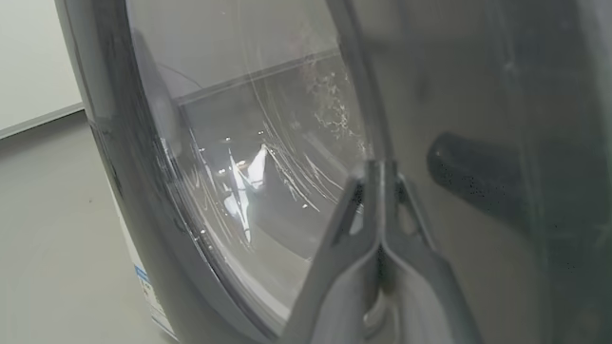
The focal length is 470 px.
How far does the camera sit from the point at (43,331)?
703 mm
between the point at (60,149) and the point at (60,299) which is further from camera
the point at (60,149)
Give the 3D distance separating the point at (81,287) and the point at (47,75).
512 mm
Given 400 mm, is the point at (10,57) nearer the camera than that? Answer yes or no.
no
Please report the distance between the lens and the point at (81,287).
769 mm
At what distance from the camera does the point at (47,75) appear?
1040 mm
Under 600 mm from the camera, the point at (92,246)? Answer yes or no.
no
